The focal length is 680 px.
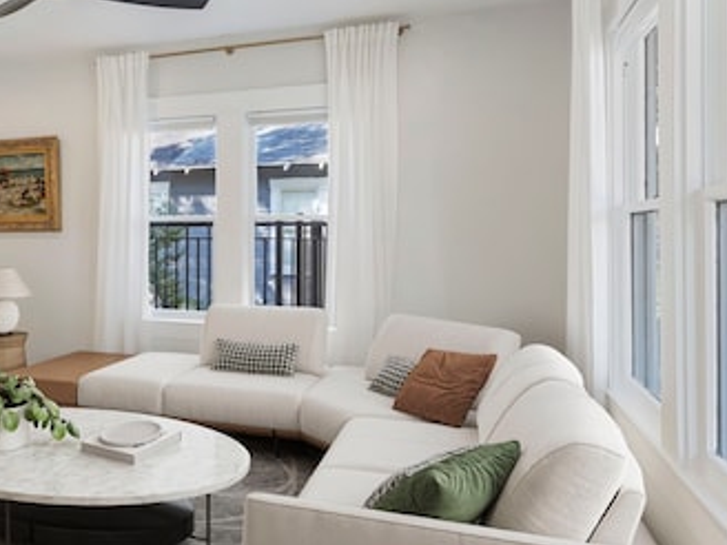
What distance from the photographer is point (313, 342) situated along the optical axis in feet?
13.7

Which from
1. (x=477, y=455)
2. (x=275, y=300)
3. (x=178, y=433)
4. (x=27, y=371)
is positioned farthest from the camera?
(x=275, y=300)

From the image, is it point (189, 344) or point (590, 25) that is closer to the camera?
point (590, 25)

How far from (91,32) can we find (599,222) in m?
3.40

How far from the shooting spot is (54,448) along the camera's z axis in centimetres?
263

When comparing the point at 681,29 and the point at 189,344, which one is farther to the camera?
the point at 189,344

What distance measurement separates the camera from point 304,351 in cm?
416

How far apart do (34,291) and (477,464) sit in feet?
14.4

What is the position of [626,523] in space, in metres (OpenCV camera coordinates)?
(0.60, 0.60, 1.81)

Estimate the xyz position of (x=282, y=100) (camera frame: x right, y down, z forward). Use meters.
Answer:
(-0.58, -1.19, 4.63)

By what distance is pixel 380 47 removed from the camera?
4.42m

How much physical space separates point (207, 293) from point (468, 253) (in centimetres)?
191

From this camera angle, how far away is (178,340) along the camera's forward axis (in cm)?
489

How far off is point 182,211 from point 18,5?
2.35 m

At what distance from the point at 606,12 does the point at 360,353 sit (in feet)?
7.86

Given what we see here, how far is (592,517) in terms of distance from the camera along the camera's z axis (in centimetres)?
178

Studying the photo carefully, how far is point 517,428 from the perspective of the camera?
2337 mm

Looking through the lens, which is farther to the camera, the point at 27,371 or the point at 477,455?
the point at 27,371

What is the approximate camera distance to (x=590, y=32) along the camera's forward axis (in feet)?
10.1

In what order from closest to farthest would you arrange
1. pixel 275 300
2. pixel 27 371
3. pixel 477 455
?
1. pixel 477 455
2. pixel 27 371
3. pixel 275 300

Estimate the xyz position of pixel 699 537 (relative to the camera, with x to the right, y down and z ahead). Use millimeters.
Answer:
(864, 700, 2060)

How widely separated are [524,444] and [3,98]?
486cm

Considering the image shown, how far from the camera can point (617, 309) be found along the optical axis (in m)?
3.20
